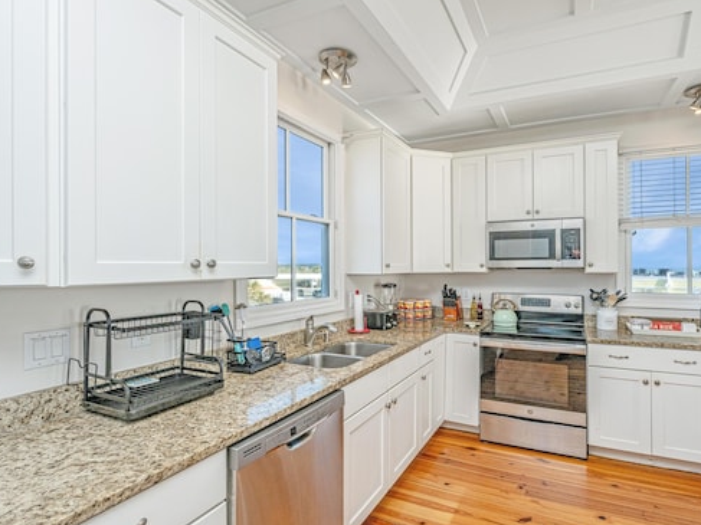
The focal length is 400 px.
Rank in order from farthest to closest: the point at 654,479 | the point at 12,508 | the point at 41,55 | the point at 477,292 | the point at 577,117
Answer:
the point at 477,292, the point at 577,117, the point at 654,479, the point at 41,55, the point at 12,508

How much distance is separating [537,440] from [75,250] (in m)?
2.95

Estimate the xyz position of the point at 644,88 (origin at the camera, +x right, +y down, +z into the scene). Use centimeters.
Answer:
(203, -120, 257)

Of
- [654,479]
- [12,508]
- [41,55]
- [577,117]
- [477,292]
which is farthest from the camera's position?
[477,292]

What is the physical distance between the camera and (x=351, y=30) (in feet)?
6.68

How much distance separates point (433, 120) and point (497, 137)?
2.54ft

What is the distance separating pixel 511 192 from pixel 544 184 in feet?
0.89

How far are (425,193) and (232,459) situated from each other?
280cm

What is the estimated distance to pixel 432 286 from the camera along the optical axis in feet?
12.9

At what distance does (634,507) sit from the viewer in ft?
6.83

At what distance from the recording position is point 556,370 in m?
2.68

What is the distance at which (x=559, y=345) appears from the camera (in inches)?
105

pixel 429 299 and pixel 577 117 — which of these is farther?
pixel 429 299

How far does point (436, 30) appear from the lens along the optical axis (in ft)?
7.54

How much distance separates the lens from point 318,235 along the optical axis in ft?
9.98

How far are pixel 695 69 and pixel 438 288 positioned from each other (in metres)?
2.52

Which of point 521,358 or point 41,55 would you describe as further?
point 521,358

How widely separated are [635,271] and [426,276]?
1.82 meters

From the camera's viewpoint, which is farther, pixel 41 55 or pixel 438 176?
pixel 438 176

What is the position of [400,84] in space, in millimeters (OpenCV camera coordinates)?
(342, -1151, 2580)

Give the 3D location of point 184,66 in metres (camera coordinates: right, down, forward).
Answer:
(-0.59, -0.71, 1.55)

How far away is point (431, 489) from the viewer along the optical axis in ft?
7.80

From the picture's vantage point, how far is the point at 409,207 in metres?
3.46
